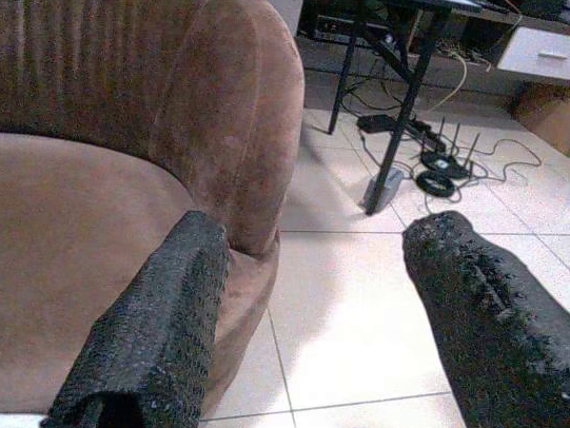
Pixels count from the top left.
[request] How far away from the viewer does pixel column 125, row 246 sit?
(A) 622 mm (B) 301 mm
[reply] (A) 622 mm
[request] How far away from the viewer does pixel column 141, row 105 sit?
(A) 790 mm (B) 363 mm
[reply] (A) 790 mm
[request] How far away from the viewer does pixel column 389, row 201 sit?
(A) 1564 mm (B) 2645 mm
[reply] (A) 1564 mm
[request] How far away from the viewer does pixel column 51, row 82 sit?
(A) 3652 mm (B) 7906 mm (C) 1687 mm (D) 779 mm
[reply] (D) 779 mm
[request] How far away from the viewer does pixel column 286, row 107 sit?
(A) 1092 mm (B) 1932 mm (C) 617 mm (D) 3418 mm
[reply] (C) 617 mm
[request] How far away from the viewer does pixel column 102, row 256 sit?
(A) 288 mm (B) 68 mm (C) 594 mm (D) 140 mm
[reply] (C) 594 mm
